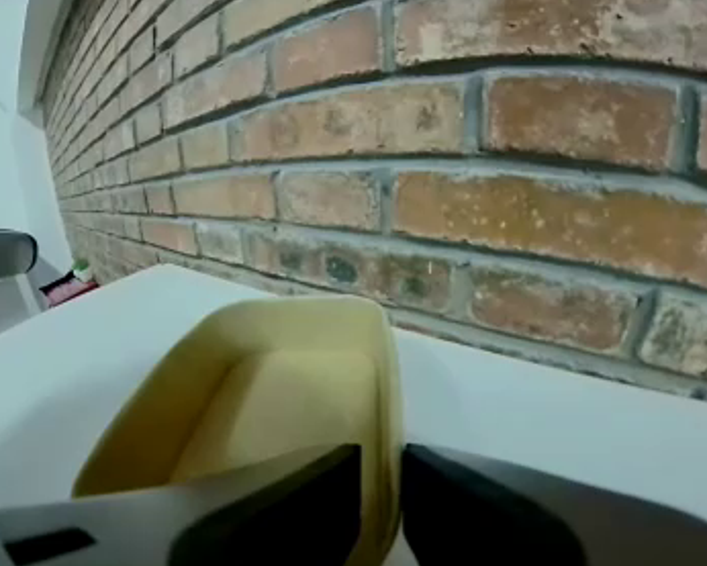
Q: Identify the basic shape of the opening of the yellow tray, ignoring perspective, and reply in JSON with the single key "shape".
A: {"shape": "rounded rectangle"}
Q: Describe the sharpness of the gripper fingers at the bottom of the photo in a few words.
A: Blurry and out of focus
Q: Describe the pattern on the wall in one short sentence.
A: The wall has rows of mottled reddish-brown and tan bricks separated by grey mortar lines.
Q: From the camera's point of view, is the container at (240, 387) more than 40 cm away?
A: No
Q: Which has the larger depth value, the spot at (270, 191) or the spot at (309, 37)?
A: The spot at (270, 191)
